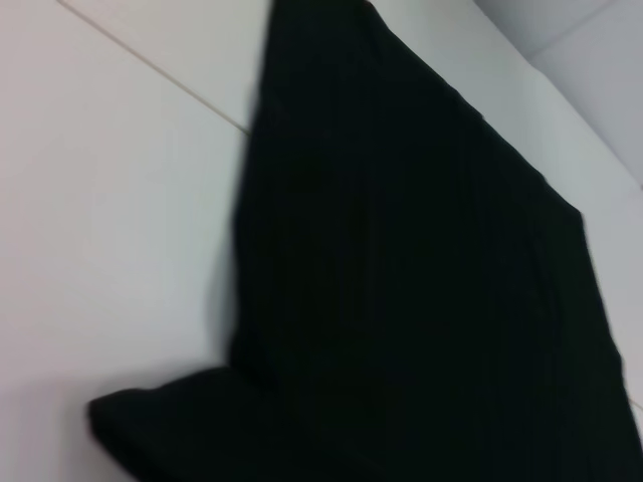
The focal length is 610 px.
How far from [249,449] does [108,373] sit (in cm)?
7.3

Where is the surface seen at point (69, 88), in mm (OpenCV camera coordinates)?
(-117, -75, 295)

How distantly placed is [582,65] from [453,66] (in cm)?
39.9

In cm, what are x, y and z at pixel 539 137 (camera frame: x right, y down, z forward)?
(30.3, -14.6, 83.4)

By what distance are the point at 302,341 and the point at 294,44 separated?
0.24 metres

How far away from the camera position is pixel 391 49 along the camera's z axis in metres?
0.58

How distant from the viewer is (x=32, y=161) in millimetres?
264

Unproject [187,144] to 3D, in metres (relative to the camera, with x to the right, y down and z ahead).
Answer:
(-0.070, -0.056, 0.337)

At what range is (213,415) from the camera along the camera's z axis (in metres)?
0.27

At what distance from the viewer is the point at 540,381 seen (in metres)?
0.51

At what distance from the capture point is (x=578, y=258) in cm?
71.4

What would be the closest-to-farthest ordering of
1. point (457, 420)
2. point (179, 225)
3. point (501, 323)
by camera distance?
point (179, 225)
point (457, 420)
point (501, 323)

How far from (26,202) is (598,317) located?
2.000 ft

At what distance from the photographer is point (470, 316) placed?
47.7cm

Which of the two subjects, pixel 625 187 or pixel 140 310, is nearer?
pixel 140 310

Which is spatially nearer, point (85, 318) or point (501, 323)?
point (85, 318)

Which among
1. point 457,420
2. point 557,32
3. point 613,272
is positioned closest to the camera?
point 457,420

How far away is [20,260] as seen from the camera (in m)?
0.24

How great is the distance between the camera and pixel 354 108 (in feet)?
1.59

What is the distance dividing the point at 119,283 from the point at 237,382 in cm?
7.1

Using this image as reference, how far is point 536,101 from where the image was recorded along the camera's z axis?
0.90 meters

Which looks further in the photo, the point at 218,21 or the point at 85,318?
the point at 218,21

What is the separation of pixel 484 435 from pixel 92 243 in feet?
0.94
